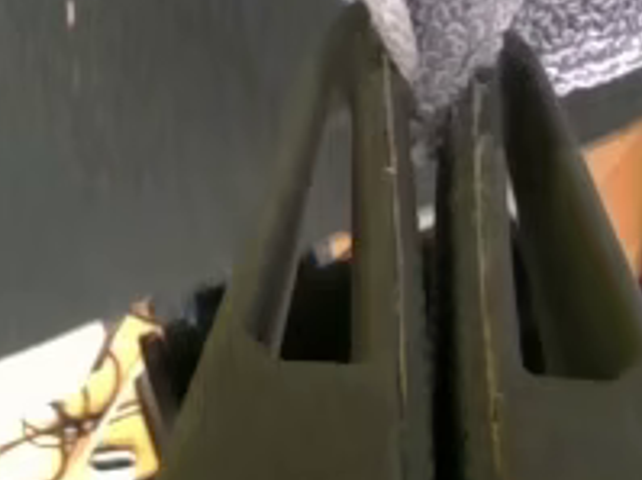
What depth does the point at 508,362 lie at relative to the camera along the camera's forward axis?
9.1cm

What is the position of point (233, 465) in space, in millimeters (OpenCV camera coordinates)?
(-7, 18, 84)

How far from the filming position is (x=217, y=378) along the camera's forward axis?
0.294 ft

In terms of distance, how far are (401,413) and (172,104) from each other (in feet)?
0.45

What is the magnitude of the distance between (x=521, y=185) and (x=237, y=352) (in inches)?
1.54

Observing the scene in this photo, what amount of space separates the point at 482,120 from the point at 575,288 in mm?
24

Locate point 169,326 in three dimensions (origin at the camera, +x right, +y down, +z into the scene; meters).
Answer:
(-0.036, 0.020, 0.249)

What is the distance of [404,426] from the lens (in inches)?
3.47

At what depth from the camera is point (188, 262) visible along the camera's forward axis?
0.783 feet

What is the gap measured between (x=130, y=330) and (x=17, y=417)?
0.115 feet

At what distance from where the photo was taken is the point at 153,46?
20.3 centimetres

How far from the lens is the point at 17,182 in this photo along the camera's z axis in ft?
0.69

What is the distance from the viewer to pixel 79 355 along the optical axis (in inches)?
9.65

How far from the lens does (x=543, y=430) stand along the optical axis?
87mm

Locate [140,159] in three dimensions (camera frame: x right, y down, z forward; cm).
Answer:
(-3.8, -1.7, 21.8)

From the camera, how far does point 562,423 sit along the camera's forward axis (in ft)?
0.29
